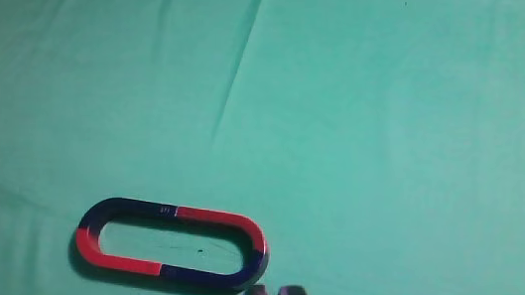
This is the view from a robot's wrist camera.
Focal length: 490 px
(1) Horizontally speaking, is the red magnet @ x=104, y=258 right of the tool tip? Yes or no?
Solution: No
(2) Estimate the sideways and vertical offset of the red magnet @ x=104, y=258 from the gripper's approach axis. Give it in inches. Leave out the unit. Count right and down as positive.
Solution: [-5.2, 6.2]
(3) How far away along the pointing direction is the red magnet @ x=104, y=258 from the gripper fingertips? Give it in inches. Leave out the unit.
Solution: 9.5
